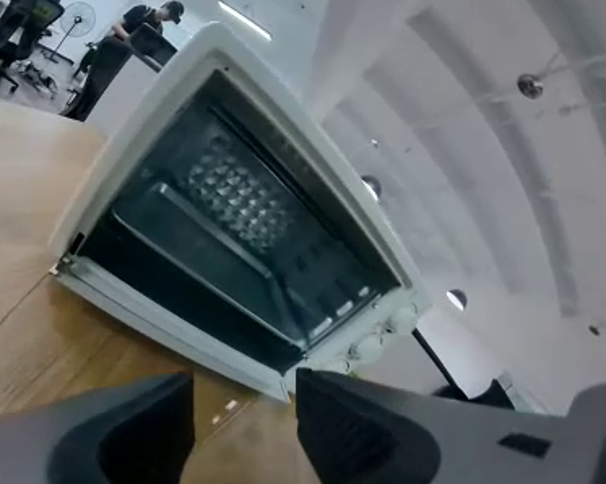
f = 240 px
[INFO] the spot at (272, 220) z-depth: 486 millimeters.
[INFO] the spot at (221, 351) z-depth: 265 millimeters.
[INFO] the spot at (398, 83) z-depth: 3330 millimeters.
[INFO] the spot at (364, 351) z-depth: 329 millimeters.
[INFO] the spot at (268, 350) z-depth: 319 millimeters.
